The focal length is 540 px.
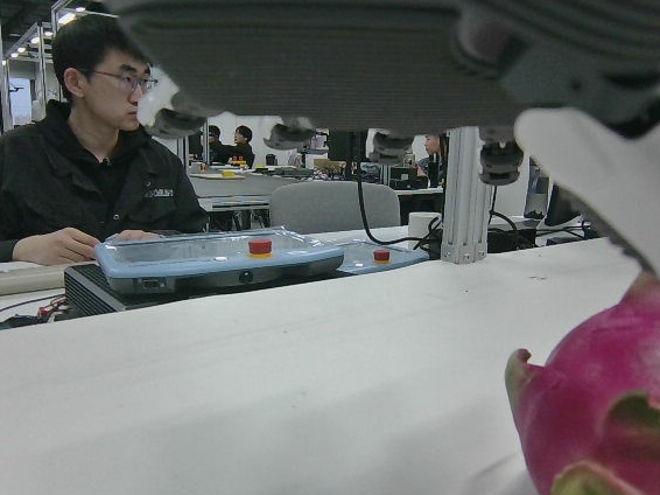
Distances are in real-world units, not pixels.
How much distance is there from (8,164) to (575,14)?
4.489ft

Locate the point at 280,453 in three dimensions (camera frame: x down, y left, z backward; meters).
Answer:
(0.107, 0.026, -0.280)

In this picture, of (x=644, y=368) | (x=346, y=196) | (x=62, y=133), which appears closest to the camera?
(x=644, y=368)

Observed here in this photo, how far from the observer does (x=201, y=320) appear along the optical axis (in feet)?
1.585

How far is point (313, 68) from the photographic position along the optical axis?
0.288 feet

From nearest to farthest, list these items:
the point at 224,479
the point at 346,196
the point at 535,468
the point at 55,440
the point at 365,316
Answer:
the point at 535,468
the point at 224,479
the point at 55,440
the point at 365,316
the point at 346,196

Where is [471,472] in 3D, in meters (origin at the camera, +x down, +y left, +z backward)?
(0.112, -0.071, -0.267)

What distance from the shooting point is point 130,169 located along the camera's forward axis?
52.27 inches

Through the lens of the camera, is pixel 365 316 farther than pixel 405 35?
Yes

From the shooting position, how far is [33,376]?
14.32 inches

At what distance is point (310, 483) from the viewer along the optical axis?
25.5 cm

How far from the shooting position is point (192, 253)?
0.697 m

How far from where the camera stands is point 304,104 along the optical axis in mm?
97

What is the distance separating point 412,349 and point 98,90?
3.338 feet

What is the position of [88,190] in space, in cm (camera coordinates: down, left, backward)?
(-13.1, 56.2, -126.3)

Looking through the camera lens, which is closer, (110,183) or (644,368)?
(644,368)

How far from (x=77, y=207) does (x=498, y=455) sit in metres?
1.191

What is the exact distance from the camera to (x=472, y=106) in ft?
0.314

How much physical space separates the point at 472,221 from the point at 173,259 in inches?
15.56

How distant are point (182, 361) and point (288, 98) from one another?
1.098ft

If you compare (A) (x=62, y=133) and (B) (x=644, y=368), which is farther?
(A) (x=62, y=133)

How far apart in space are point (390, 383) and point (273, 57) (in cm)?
30.9

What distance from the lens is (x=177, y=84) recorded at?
0.303ft
